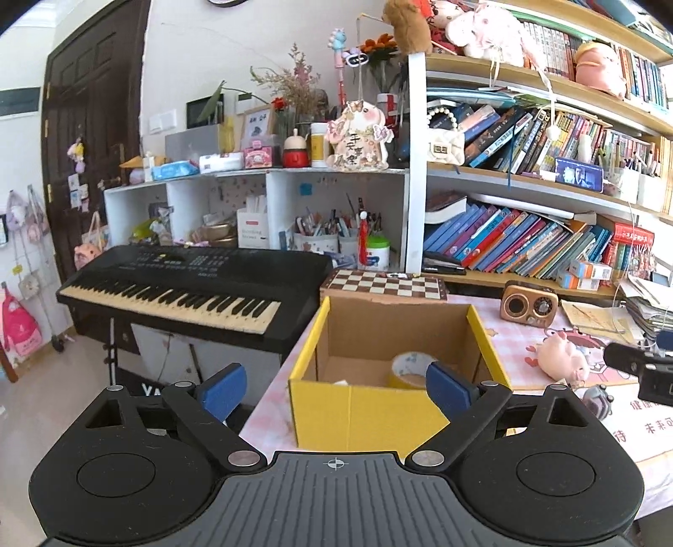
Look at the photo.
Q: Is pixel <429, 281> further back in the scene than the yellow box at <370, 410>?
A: yes
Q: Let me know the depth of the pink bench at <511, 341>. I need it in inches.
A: 23 inches
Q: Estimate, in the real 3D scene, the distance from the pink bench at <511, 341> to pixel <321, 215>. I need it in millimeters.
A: 716 millimeters
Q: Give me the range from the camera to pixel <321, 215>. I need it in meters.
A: 1.04 meters
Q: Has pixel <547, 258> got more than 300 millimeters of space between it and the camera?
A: yes
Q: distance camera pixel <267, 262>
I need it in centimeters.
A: 83 centimeters
